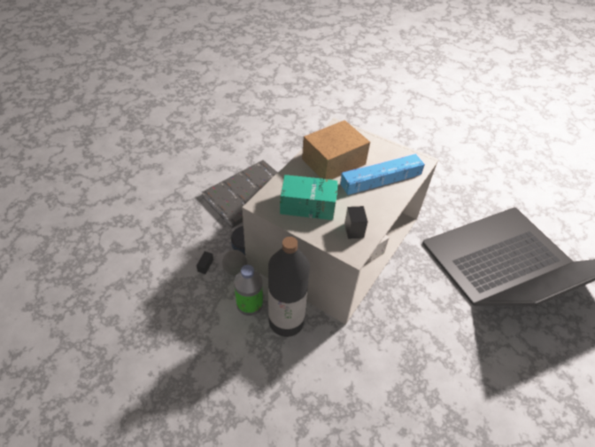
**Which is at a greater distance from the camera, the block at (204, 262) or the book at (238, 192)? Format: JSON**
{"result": "book"}

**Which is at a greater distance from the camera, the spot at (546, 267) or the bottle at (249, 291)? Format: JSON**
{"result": "spot at (546, 267)"}

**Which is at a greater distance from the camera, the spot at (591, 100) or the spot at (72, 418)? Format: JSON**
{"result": "spot at (591, 100)"}

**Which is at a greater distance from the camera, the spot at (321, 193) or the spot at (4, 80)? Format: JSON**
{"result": "spot at (4, 80)"}

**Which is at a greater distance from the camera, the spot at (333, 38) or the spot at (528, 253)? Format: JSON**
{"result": "spot at (333, 38)"}

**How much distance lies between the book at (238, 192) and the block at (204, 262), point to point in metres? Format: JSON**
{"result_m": 0.28}

